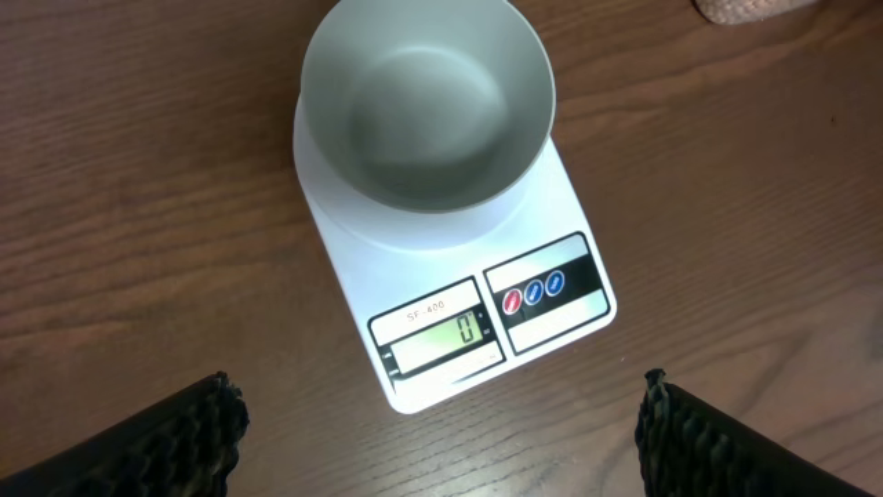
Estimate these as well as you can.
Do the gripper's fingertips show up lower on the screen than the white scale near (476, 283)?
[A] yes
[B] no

A

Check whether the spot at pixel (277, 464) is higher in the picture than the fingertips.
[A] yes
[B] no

B

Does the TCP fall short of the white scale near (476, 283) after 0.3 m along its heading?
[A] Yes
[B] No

B

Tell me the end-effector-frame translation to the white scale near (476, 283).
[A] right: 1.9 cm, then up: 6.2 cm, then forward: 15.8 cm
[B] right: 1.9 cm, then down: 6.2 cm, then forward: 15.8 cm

B

